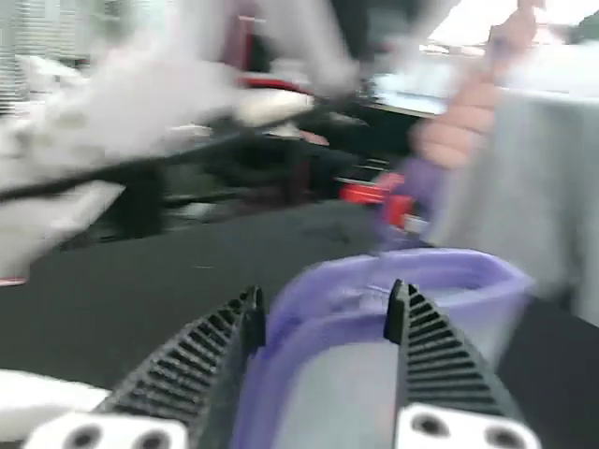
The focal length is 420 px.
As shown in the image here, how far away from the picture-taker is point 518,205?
557 millimetres

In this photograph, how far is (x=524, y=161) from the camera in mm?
563

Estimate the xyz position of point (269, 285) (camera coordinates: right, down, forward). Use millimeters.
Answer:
(-31, 81, 517)

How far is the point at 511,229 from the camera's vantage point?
0.560m

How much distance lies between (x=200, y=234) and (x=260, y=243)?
0.096 meters

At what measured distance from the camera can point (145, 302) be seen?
487 millimetres

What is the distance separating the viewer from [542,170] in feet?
1.793

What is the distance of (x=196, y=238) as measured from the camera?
2.056ft

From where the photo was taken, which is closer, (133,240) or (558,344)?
(558,344)

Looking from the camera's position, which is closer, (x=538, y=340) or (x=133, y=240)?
(x=538, y=340)

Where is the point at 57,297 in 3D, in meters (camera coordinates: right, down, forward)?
(-0.273, 0.091, 0.492)

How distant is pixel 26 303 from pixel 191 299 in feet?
0.602

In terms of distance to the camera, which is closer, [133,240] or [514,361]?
[514,361]

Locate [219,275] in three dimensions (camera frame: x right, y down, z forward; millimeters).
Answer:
(-95, 71, 536)

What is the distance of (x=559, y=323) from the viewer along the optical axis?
1.506ft

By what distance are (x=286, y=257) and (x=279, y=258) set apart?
10mm

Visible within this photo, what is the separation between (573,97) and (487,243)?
0.707 ft

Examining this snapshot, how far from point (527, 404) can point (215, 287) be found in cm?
33.9

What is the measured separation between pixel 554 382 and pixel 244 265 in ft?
1.178

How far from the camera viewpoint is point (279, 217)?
0.691 meters

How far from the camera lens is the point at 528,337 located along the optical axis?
17.25 inches
